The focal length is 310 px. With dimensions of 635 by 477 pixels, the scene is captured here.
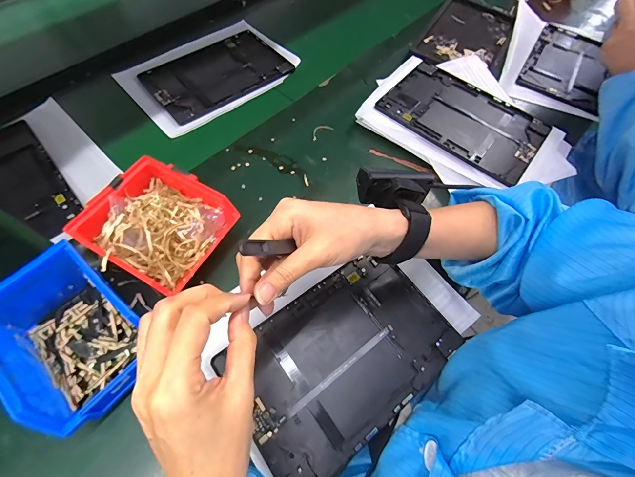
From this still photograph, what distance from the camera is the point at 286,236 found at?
233mm

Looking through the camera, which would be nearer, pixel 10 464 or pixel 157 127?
pixel 10 464

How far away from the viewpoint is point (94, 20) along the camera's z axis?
791 millimetres

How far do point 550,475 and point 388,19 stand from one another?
47.48 inches

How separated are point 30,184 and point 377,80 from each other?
0.55m

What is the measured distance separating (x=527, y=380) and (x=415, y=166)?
12.78 inches

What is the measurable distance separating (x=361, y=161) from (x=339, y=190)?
0.226ft

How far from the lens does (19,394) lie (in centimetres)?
25.4

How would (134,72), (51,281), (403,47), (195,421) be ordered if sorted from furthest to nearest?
(403,47) > (134,72) > (51,281) > (195,421)

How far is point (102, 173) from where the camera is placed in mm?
435

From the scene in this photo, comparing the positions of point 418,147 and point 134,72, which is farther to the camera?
point 134,72

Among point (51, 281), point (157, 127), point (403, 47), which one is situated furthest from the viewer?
point (403, 47)

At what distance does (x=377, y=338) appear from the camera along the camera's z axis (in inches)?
13.61

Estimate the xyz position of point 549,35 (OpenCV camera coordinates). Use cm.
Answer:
(48.6, -42.4, 65.1)

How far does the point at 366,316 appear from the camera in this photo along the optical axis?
0.36 metres

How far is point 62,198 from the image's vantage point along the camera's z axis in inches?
16.52

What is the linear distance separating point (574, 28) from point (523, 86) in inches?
10.65

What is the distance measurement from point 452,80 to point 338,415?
1.756 ft

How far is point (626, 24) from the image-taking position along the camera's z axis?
44.3 centimetres

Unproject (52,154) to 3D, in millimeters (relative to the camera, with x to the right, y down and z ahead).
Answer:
(-385, -122, 452)

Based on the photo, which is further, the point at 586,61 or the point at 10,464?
the point at 586,61

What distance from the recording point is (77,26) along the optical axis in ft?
2.55

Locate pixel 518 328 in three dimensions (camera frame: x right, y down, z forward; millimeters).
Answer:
(161, 72, 248)
